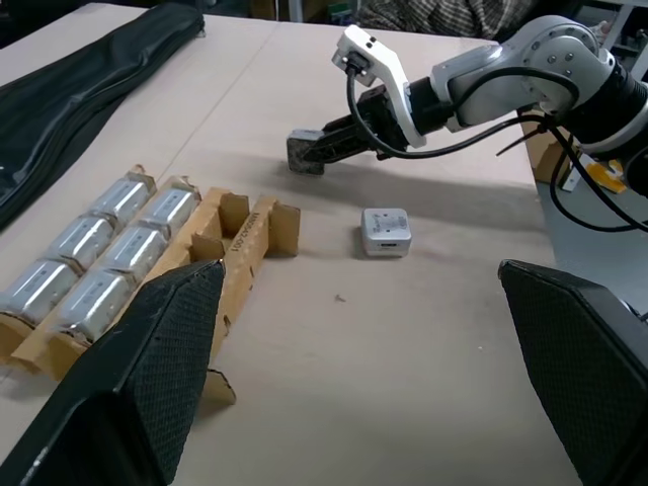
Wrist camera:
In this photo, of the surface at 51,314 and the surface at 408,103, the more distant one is the surface at 408,103.
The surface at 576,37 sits 28 cm from the camera.
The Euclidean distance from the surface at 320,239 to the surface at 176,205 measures 12 cm.
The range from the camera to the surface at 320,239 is 35 cm.
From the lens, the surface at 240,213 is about 33 cm away.
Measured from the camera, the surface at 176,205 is 30 cm away.
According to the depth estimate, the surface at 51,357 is 23 cm from the camera.
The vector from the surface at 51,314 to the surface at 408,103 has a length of 29 cm.
